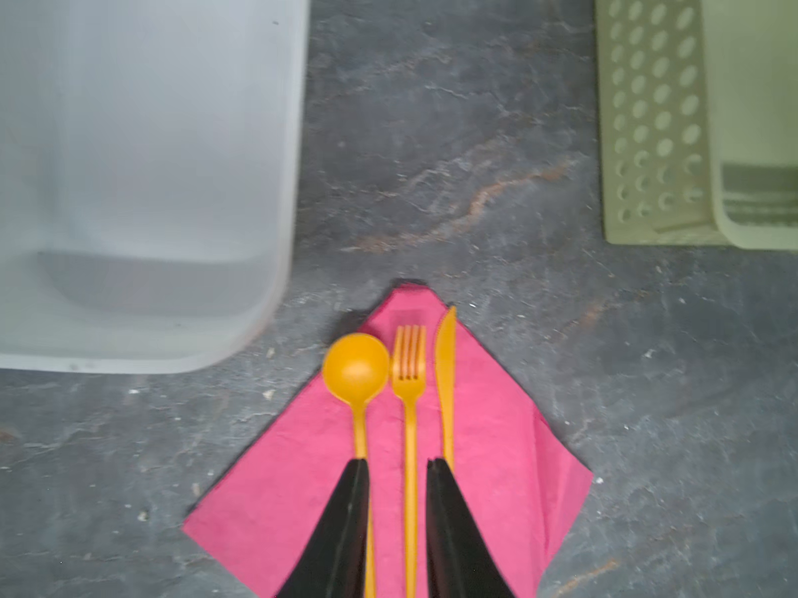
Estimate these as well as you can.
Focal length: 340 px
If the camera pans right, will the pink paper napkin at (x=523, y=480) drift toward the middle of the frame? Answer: Yes.
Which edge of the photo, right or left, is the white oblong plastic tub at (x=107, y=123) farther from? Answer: Right.
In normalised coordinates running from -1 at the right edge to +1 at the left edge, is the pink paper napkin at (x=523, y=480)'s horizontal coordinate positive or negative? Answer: Negative.
